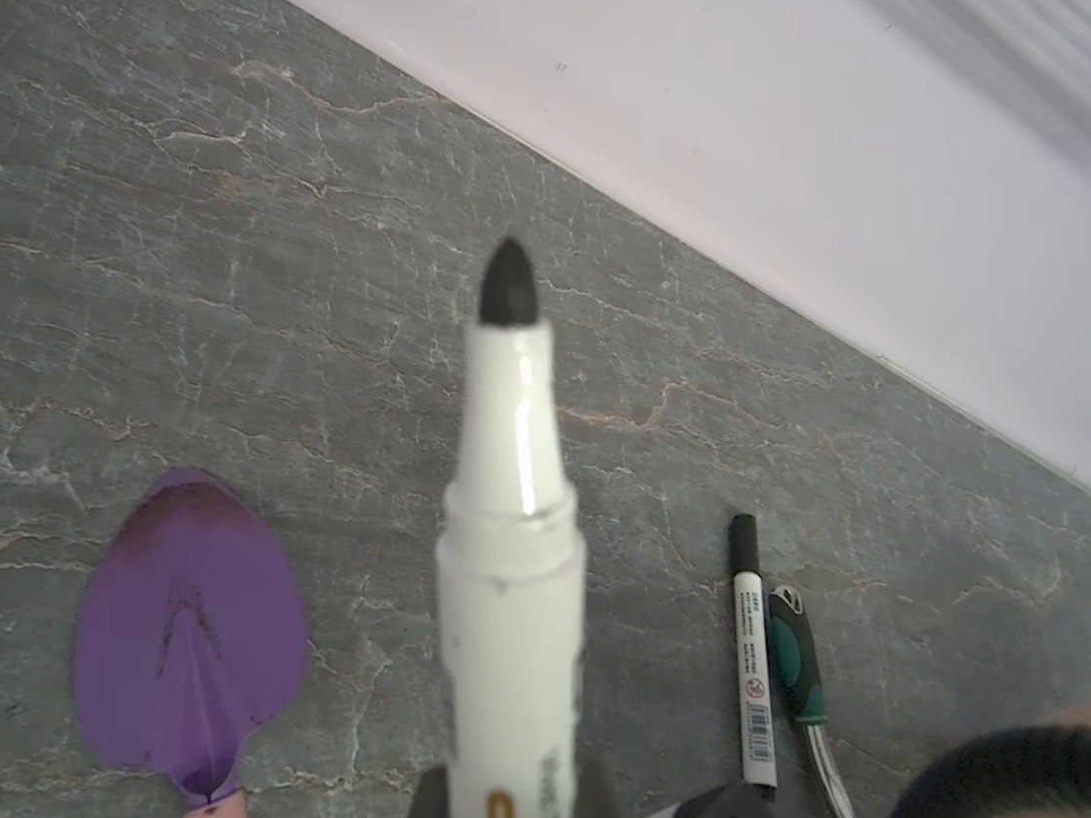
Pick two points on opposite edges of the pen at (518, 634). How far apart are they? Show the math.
Real size ≈ 1.2 cm
Endpoints: (440, 634), (583, 634)
Apparent size = 583 - 440 = 143 px
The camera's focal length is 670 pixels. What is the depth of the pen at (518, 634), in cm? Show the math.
Distance = focal length · real size / apparent size = 670 · 1.2 / 143 = 5.6 cm
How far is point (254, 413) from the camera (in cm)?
28.4
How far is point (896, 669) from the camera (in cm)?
39.8
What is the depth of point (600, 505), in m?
0.35
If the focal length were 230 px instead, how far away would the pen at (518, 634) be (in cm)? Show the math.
Distance = focal length · real size / apparent size = 230 · 1.2 / 143 = 1.9 cm
